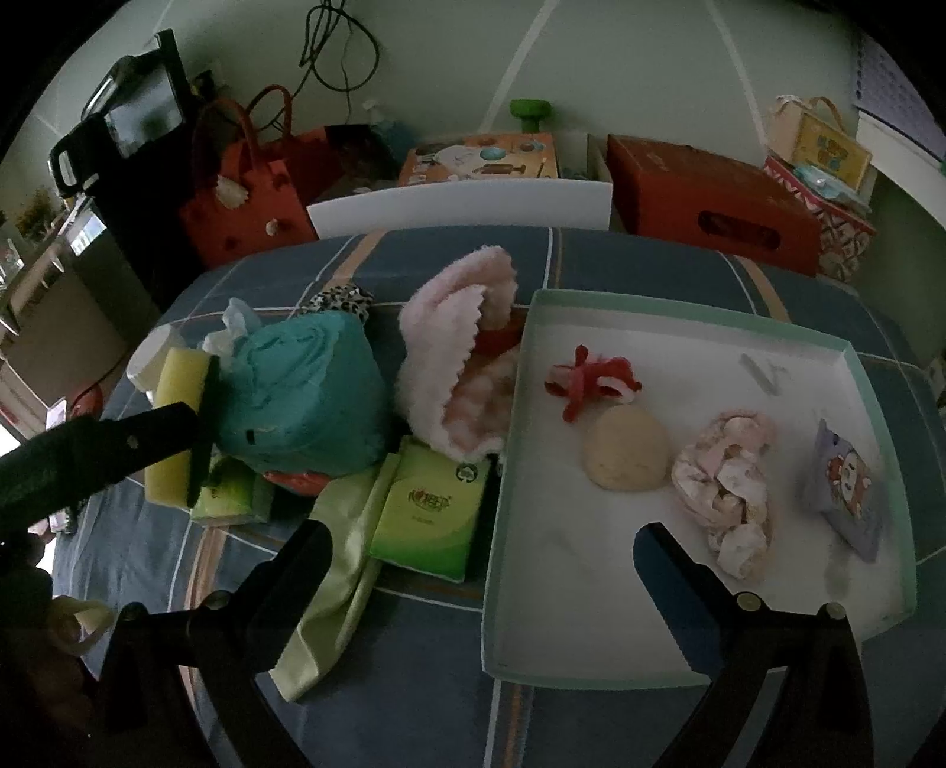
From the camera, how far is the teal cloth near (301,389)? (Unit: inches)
Around 5.7 inches.
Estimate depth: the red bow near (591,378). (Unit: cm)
It's about 20.1 centimetres away.
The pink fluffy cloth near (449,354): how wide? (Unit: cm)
I'd put it at 7.0 centimetres.
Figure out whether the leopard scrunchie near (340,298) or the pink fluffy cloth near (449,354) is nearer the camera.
Going with the pink fluffy cloth.
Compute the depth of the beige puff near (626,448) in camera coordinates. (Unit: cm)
Maybe 18.2 centimetres.
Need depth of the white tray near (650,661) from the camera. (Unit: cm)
That's 13.5 centimetres.
